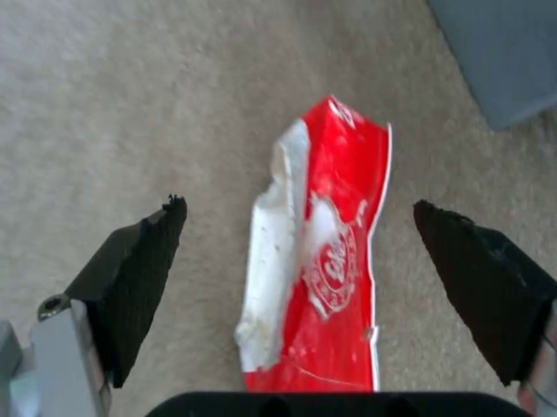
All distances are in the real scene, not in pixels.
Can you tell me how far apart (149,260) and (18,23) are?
0.201m

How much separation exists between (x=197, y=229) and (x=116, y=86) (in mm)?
95

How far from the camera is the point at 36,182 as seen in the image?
17.8 centimetres

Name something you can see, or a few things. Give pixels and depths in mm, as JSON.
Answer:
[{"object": "red snack packet", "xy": [331, 249], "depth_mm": 152}]

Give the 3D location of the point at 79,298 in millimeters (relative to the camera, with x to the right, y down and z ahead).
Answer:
(-50, 17, 69)

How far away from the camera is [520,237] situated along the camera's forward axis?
223 millimetres

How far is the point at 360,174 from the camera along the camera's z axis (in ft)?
0.557

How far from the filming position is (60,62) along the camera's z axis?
0.192m

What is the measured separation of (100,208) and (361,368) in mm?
179

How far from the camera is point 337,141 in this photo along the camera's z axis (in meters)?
0.164

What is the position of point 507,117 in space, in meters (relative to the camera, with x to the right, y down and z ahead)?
(0.170, -0.051, 0.208)

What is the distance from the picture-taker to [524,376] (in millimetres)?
75

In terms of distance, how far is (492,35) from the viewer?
7.73 inches

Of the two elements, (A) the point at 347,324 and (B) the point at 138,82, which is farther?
(B) the point at 138,82

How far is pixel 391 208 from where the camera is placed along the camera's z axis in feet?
0.690

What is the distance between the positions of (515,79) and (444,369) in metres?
0.160

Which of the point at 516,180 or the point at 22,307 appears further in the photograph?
the point at 516,180

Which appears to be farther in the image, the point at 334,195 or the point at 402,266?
the point at 402,266
